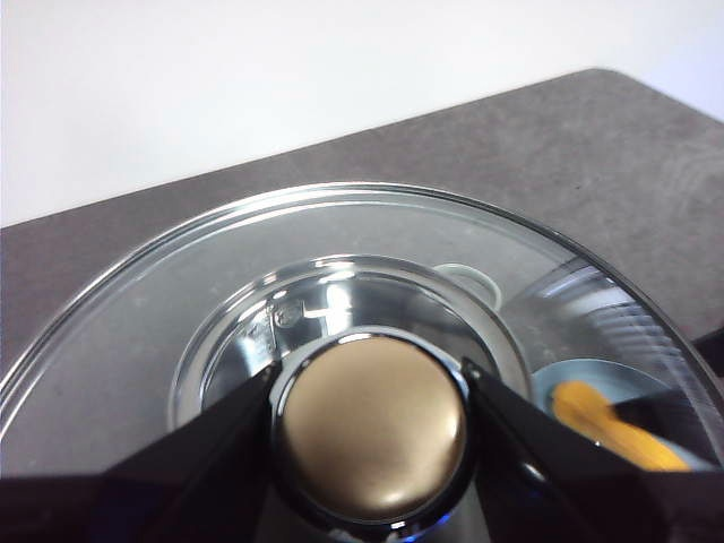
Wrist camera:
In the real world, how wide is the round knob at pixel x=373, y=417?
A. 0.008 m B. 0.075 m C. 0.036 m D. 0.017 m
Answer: C
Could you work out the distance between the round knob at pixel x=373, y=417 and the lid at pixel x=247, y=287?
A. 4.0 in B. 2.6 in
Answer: A
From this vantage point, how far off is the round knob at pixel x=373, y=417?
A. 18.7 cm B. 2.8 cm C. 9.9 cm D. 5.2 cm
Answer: C
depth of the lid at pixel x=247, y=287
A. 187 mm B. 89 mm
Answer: A
